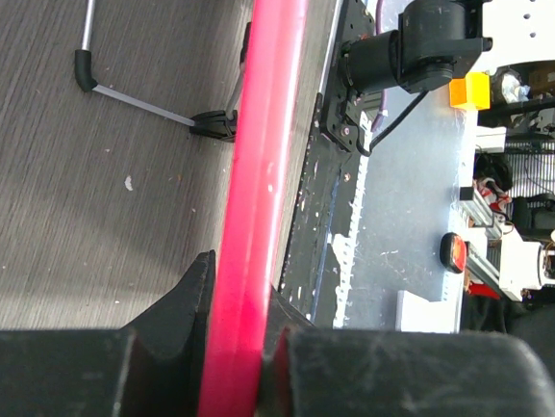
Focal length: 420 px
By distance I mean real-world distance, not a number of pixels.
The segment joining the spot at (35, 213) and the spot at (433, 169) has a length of 0.686 meters.
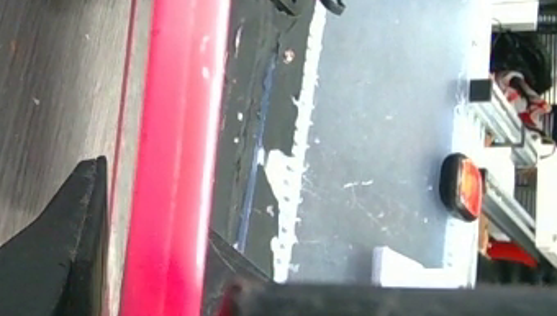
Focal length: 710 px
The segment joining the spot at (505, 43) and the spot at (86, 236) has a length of 4.386 meters.
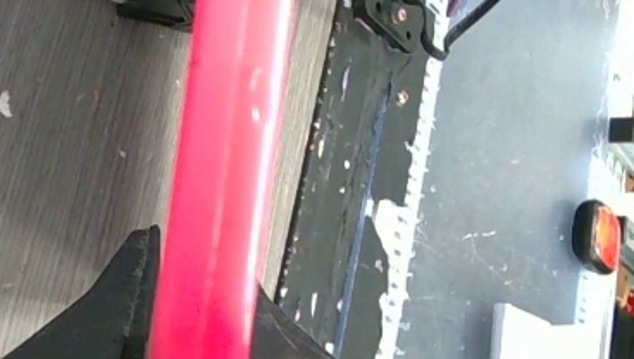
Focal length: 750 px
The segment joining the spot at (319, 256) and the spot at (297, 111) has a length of 0.087 meters.
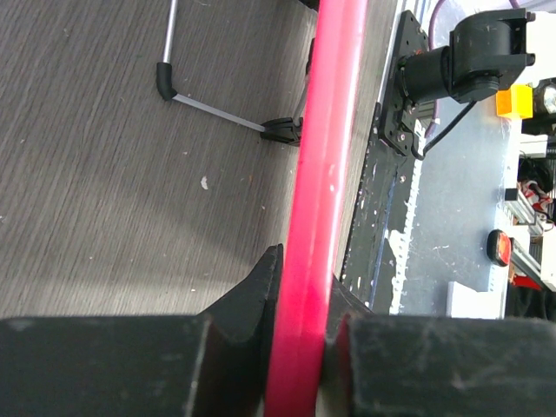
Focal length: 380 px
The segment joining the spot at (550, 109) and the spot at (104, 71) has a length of 3.475 meters.
